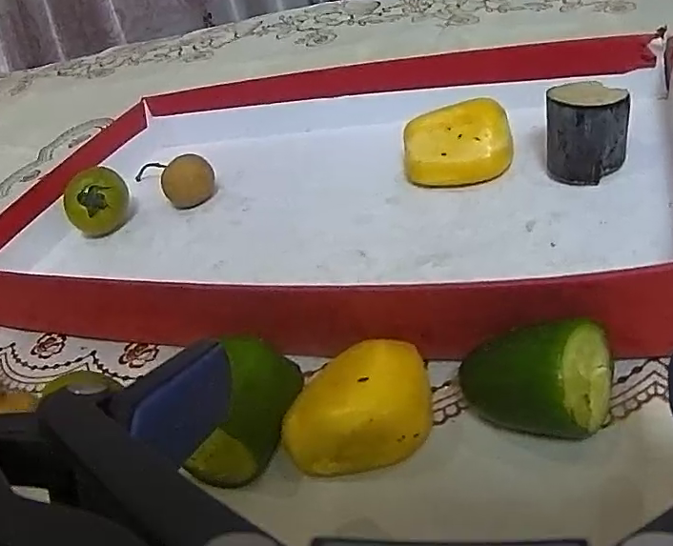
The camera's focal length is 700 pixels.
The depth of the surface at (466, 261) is 259 mm.
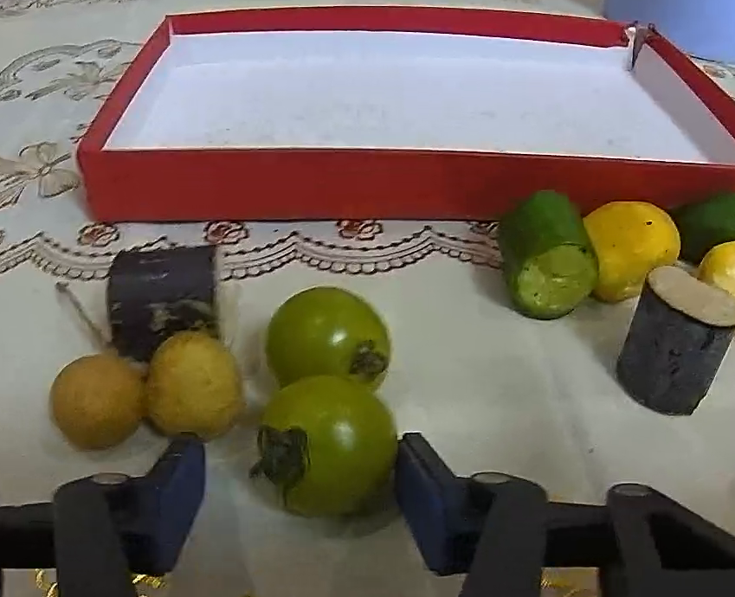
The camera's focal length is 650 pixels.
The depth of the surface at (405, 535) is 155 mm.
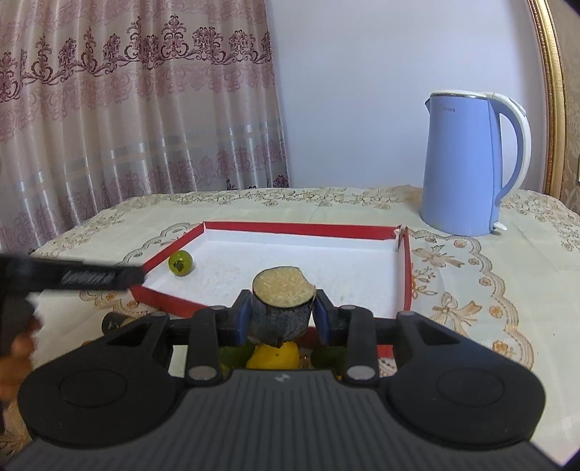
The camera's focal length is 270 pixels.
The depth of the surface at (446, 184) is 370 mm.
